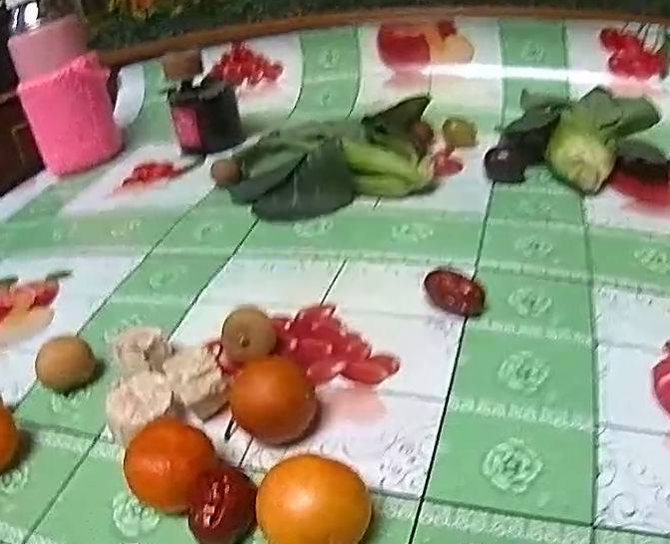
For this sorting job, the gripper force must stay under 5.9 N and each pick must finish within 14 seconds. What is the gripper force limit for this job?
The gripper force must stay under 5.9 N.
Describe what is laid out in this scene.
A table with a green and white patterned cloth holds orange fruits, small brown round fruits, wrinkled red dates and some pale chunks near the front. Leafy green vegetables lie farther back, with containers toward the upper left.
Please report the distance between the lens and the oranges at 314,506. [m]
0.165
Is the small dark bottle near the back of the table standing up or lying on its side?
The small dark bottle is standing upright.
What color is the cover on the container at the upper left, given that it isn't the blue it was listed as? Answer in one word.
Pink
